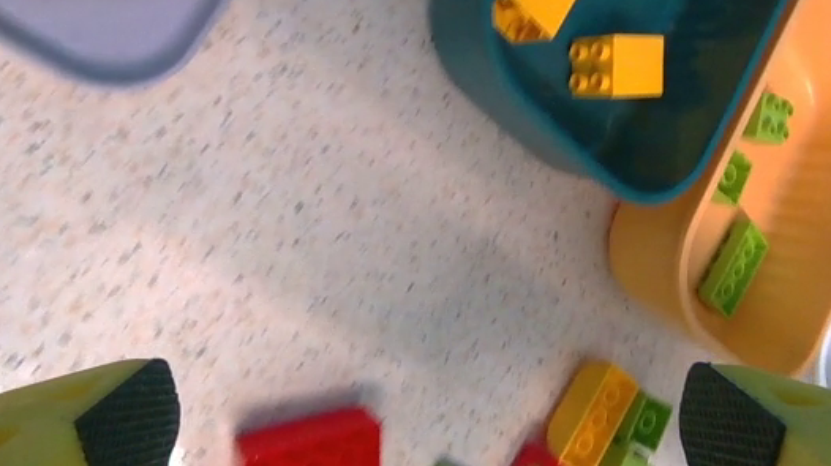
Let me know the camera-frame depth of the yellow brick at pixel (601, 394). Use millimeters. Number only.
358
